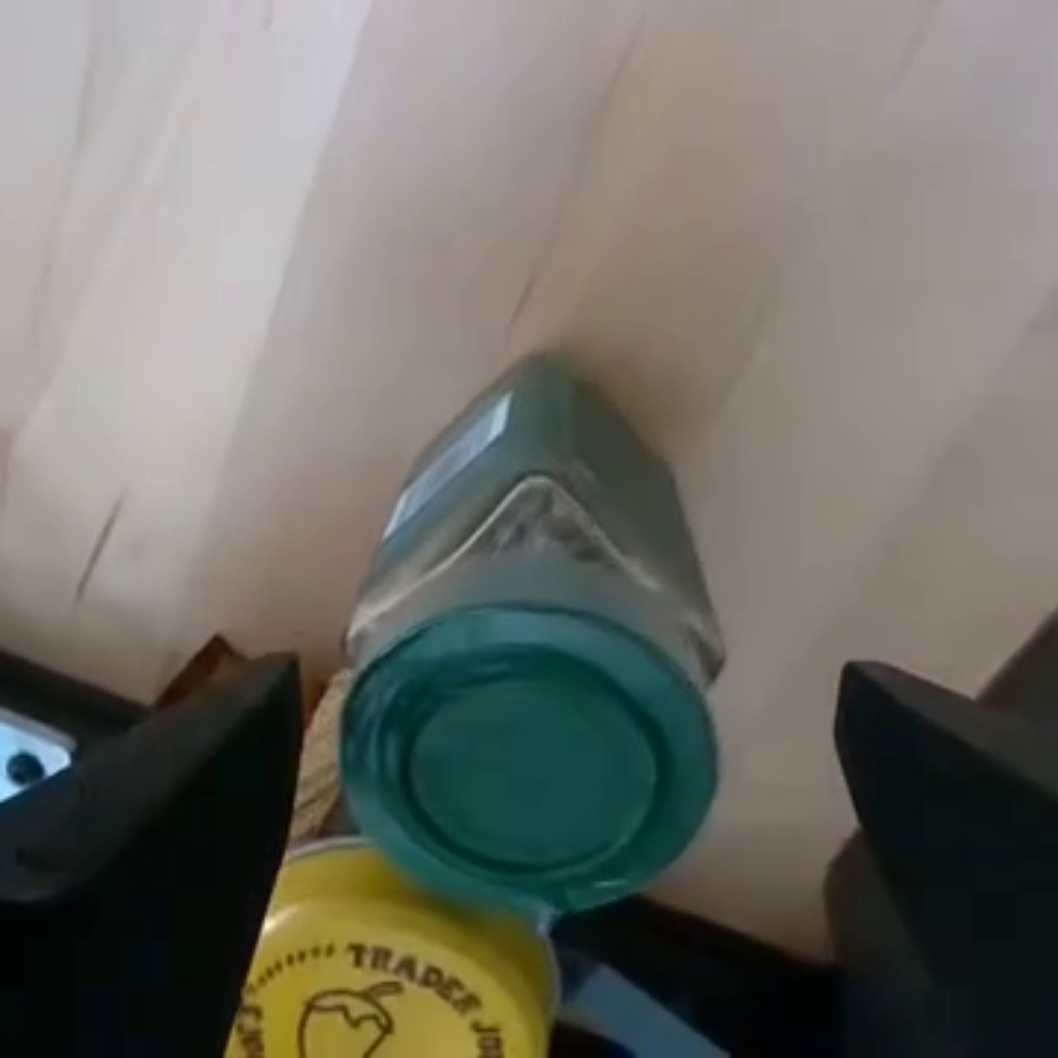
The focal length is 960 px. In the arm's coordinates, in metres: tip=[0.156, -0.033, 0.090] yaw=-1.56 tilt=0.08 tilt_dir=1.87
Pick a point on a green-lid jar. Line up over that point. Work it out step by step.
Green-lid jar: pixel (530, 742)
Going straight down, the gripper lands at: (549, 704)
Gap right in the picture ≈ -0.002 m
Gap up in the picture ≈ -0.003 m
Picture right, in the arm's axes = (cos(yaw), sin(yaw)) = (cos(-1.56), sin(-1.56)) = (0.011, -1.000)
Picture up, in the arm's axes = (-sin(yaw), cos(yaw)) = (1.000, 0.011)
Move = gap right · picture right + gap up · picture up = -0.002 · (0.011, -1.000) + (-0.003) · (1.000, 0.011) = (-0.003, 0.002) m
New position = tip + move = (0.156, -0.033) + (-0.003, 0.002) = (0.153, -0.031) m
Length of the move = √((-0.003)² + 0.002²) = 0.004 m
Lined up already (within 0.02 m)? 0.004 < 0.02, so yes
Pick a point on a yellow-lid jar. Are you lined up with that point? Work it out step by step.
Yellow-lid jar: pixel (395, 985)
Going straight down, the gripper lands at: (549, 704)
Gap right in the picture ≈ -0.018 m
Gap up in the picture ≈ -0.044 m
Picture right, in the arm's axes = (cos(yaw), sin(yaw)) = (cos(-1.56), sin(-1.56)) = (0.011, -1.000)
Picture up, in the arm's axes = (-sin(yaw), cos(yaw)) = (1.000, 0.011)
Move = gap right · picture right + gap up · picture up = -0.018 · (0.011, -1.000) + (-0.044) · (1.000, 0.011) = (-0.044, 0.018) m
New position = tip + move = (0.156, -0.033) + (-0.044, 0.018) = (0.112, -0.015) m
Length of the move = √((-0.044)² + 0.018²) = 0.048 m
Lined up (within 0.02 m)? 0.048 ≥ 0.02, so no
